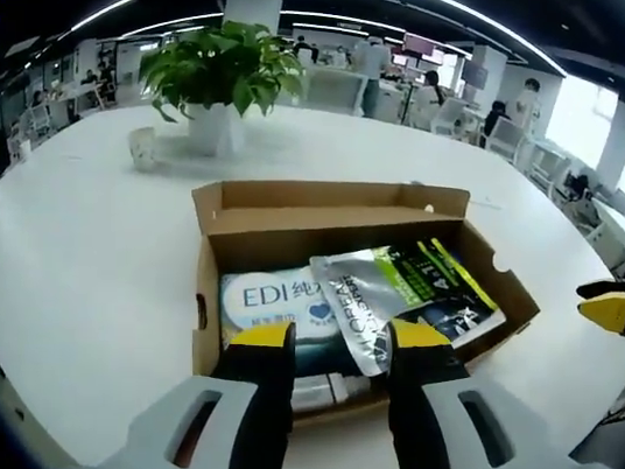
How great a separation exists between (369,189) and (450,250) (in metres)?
0.17

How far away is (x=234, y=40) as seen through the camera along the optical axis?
1.052ft

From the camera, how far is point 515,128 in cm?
211.6

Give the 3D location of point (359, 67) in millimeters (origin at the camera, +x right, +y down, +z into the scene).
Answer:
(490, -1847, 2252)

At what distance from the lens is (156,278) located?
0.848 ft

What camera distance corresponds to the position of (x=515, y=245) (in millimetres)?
383

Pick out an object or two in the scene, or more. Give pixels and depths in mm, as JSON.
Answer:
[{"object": "small white cup", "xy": [142, 148], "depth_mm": 412}, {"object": "white pot", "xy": [216, 132], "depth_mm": 475}, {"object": "open brown cardboard shoe box", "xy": [323, 197], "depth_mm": 375}]

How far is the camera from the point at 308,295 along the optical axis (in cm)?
19.9

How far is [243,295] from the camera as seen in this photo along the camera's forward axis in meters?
0.20

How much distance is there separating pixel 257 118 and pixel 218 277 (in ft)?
2.37

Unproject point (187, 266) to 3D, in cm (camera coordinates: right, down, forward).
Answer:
(-15.7, 4.2, 28.0)

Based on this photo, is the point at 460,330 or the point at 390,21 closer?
the point at 460,330

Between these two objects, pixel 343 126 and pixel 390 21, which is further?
pixel 390 21

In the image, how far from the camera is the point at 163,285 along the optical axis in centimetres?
25.3

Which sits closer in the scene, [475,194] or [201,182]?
[201,182]

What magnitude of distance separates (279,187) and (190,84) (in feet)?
0.93

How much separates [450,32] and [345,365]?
6936 mm

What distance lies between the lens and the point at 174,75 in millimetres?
334
